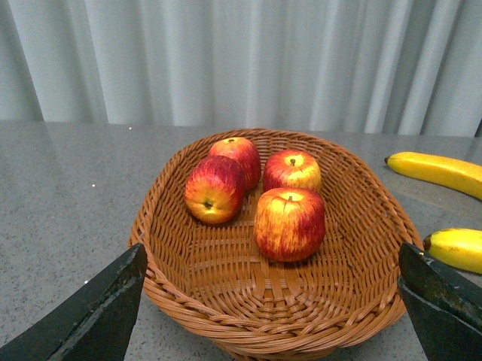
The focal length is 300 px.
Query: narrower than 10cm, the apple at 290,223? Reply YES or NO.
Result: YES.
